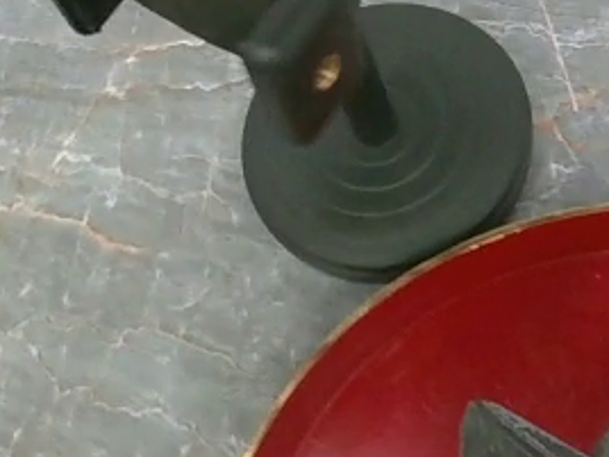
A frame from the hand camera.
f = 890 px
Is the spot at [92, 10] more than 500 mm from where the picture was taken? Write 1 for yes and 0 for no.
0
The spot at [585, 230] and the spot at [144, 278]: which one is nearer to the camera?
the spot at [585, 230]
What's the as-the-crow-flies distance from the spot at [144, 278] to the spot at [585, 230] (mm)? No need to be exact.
174 mm
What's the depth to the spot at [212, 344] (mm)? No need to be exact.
356 mm
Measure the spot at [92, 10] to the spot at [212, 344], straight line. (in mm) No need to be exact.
177 mm
